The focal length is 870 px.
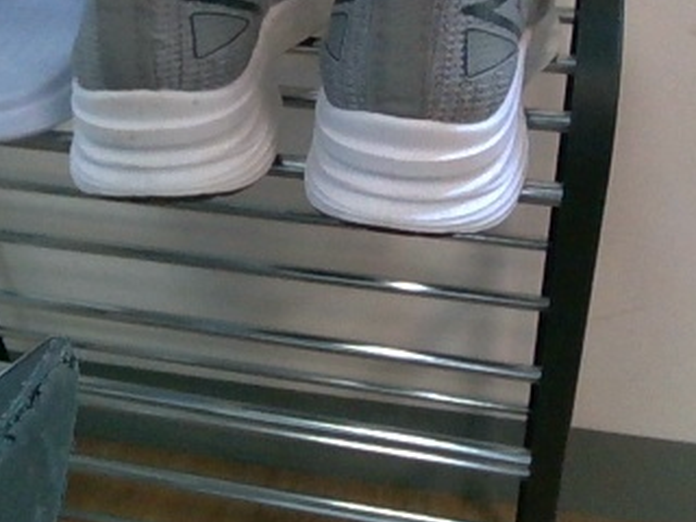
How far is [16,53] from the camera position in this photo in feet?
1.342

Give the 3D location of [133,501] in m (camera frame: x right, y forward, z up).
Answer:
(-0.207, 0.868, -0.231)

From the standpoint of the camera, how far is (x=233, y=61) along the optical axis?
0.337 meters

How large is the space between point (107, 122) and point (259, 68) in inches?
2.57

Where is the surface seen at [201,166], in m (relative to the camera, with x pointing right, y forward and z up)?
(-0.058, 0.342, 0.038)

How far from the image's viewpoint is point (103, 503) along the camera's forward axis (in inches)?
34.05

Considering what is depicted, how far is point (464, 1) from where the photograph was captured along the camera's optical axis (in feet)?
0.939

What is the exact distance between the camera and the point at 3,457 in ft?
0.271

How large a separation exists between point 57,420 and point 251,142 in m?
0.267

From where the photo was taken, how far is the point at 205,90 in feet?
1.090

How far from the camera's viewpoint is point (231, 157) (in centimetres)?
34.6

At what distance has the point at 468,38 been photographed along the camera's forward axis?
0.292 m

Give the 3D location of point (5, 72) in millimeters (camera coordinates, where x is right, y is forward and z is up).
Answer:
(-158, 395, 87)

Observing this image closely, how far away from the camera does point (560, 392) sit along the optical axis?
0.394 meters

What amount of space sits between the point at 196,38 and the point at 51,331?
571mm
